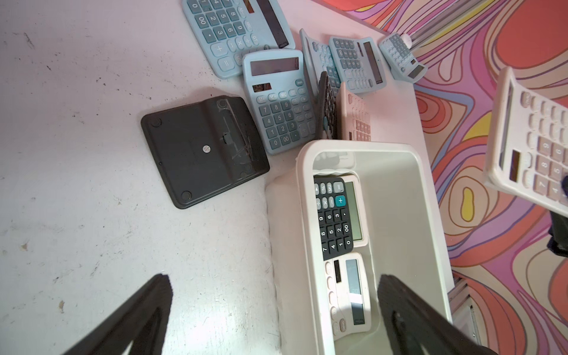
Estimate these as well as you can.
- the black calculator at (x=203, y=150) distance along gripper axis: 0.182 m
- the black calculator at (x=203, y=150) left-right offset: Left 0.107 m
